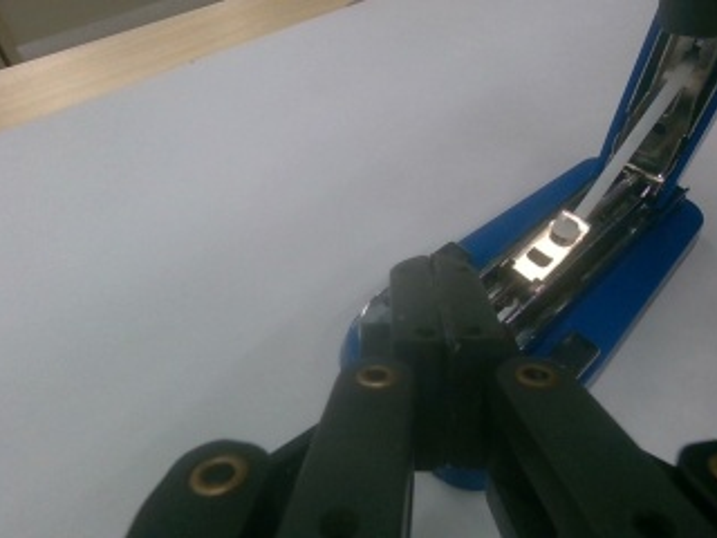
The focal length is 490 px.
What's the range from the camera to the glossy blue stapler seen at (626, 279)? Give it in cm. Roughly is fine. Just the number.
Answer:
15
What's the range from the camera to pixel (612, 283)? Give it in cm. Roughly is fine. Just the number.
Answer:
14
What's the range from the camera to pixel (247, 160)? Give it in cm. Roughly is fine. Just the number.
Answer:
20
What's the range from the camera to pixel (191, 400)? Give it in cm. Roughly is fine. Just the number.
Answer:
13
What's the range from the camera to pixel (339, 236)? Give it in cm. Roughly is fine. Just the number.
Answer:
17
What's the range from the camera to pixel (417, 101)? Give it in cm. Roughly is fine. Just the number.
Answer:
23
